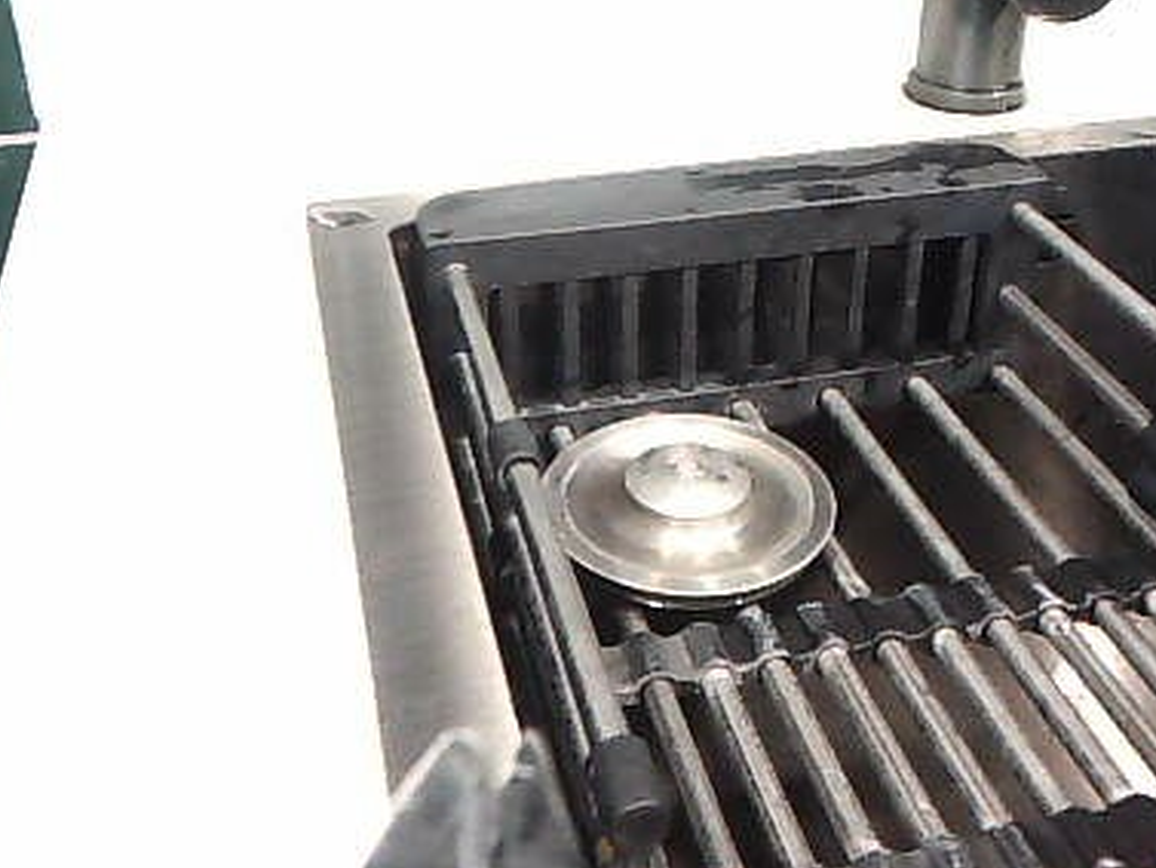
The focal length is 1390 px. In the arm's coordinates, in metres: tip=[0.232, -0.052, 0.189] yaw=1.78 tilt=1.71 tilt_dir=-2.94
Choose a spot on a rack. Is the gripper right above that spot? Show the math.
Rack: at (1001, 664)
Going straight down, the gripper lands: below the picture
Offset right in the picture: about 0.101 m
Offset up in the picture: about 0.233 m
Picture right, in the arm's axes = (cos(yaw), sin(yaw)) = (cos(1.78), sin(1.78)) = (-0.208, 0.978)
Picture up, in the arm's axes = (-sin(yaw), cos(yaw)) = (-0.978, -0.208)
Move = offset right * picture right + offset up * picture up = 0.101 * (-0.208, 0.978) + 0.233 * (-0.978, -0.208) = (-0.249, 0.050) m
New position = tip + move = (0.232, -0.052) + (-0.249, 0.050) = (-0.017, -0.002) m
Length of the move = sqrt((-0.249)^2 + 0.050^2) = 0.254 m
Lined up (within 0.02 m)? 0.254 >= 0.02, so no
